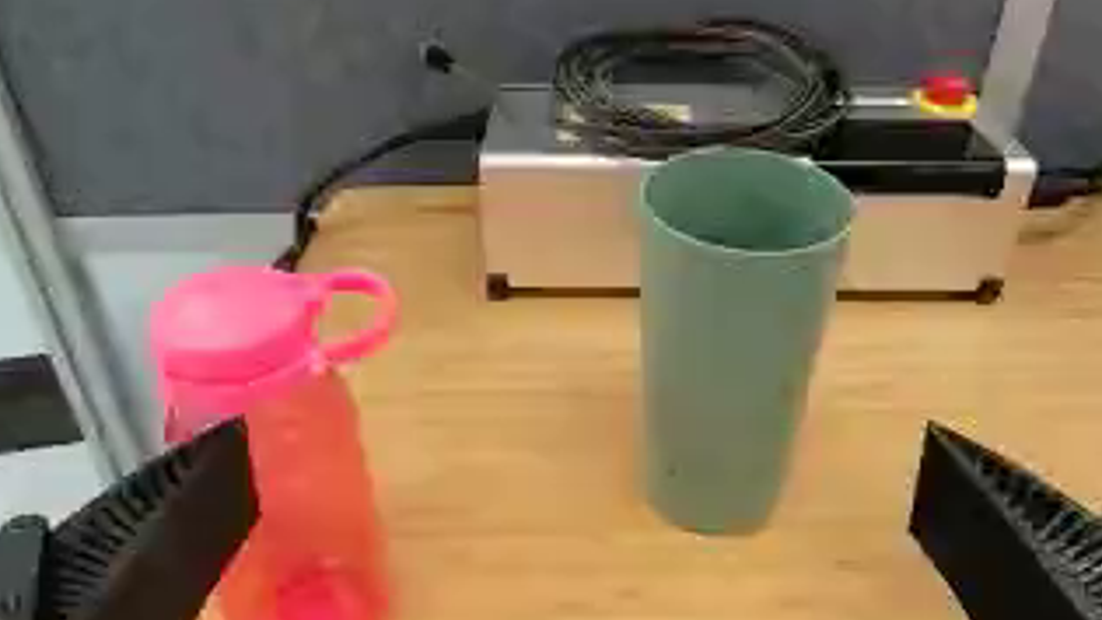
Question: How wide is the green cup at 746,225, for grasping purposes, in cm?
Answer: 7.0

